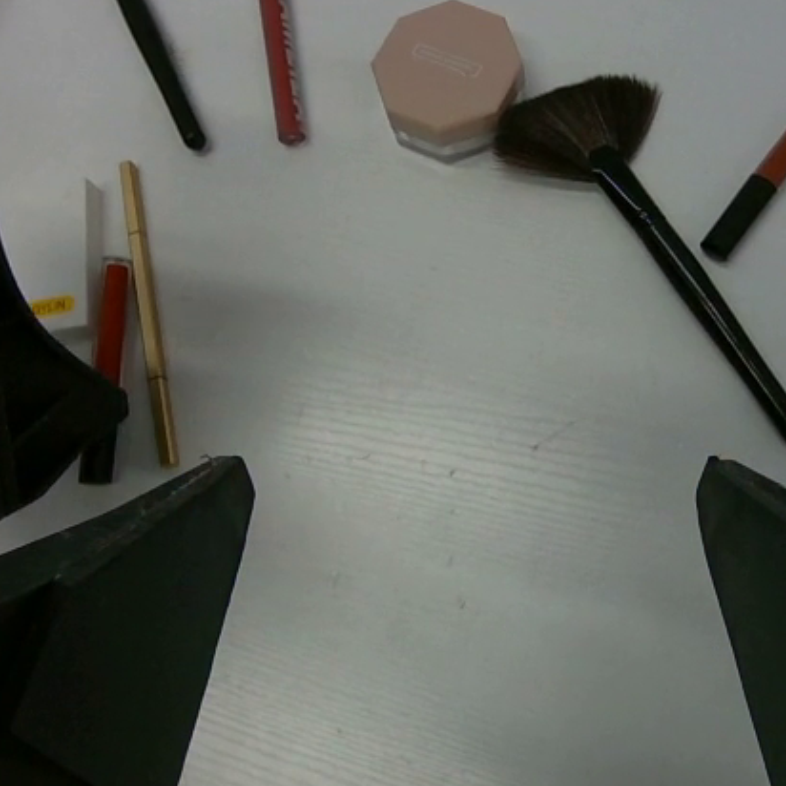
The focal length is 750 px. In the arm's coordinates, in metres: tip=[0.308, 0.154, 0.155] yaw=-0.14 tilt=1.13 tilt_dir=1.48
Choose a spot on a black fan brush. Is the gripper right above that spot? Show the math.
Black fan brush: pixel (676, 273)
Going straight down, the gripper lands at: (517, 527)
Gap right in the picture ≈ 0.068 m
Gap up in the picture ≈ 0.100 m
Picture right, in the arm's axes = (cos(yaw), sin(yaw)) = (cos(-0.14), sin(-0.14)) = (0.990, -0.140)
Picture up, in the arm's axes = (-sin(yaw), cos(yaw)) = (0.140, 0.990)
Move = gap right × picture right + gap up × picture up = 0.068 × (0.990, -0.140) + 0.100 × (0.140, 0.990) = (0.081, 0.089) m
New position = tip + move = (0.308, 0.154) + (0.081, 0.089) = (0.389, 0.243) m
Length of the move = √(0.081² + 0.089²) = 0.120 m
Lined up (within 0.02 m)? 0.120 ≥ 0.02, so no
